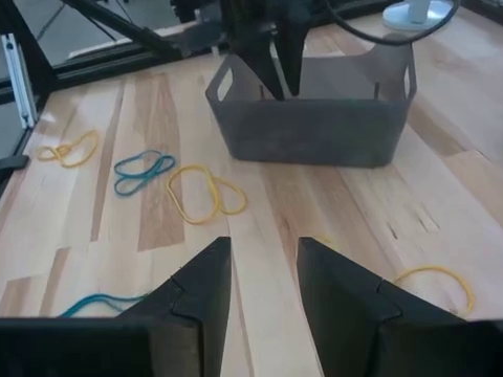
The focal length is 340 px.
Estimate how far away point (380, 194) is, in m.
0.32
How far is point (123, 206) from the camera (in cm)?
37.0
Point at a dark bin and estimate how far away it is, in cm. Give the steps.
Location: (337, 126)
Edge pixels: (215, 117), (409, 103)
Size in the image = √((409 - 215)² + (117 - 103)²) = 195 px
Actual size ≈ 17.4 cm
Distance = focal length × actual size / size in the image = 340 × 17.4 / 195 = 30.3 cm
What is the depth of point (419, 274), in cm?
26.1
